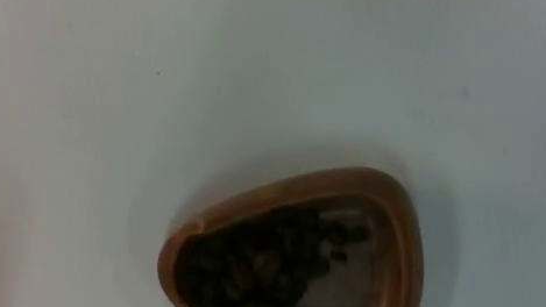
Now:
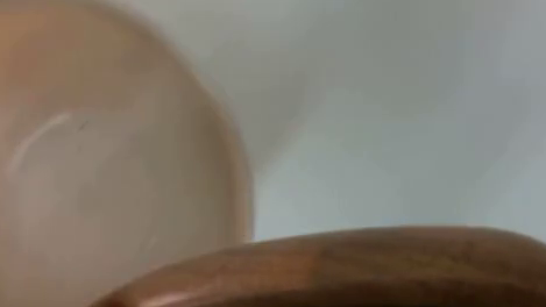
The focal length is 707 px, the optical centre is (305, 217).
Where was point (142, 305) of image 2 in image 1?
moved
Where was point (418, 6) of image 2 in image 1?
[104, 11]
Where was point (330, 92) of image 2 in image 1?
[44, 166]
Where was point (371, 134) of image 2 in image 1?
[120, 195]
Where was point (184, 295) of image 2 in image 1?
moved
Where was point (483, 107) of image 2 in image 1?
[243, 101]
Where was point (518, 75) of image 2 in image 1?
[269, 41]
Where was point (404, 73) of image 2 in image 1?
[125, 103]
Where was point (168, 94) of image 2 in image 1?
out of view
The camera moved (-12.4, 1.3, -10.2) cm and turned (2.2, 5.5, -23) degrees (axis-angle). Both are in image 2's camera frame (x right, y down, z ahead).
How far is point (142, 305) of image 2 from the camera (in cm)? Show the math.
Same point in image 1: it moved, so can't triangulate
Depth by eye ≈ 12.1 cm
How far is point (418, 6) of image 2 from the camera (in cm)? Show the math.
Same point in image 1: (104, 11)
Lens distortion: small
With the camera's turn undone = (104, 11) rotated by (-2.2, -5.5, 23) degrees = (127, -42)
Parallax in x = 127 - 418 = -291 px
Pixels from centre = 127 - 305 = -178 px
Depth = (focal length * move right - pixels from centre * move ahead) / parallax = (707 * (-12.4) - (-178) * (-10.2)) / (-291) = (-8766.8 - 1815.6) / (-291) = -10582.4 / (-291) = 36.4 cm
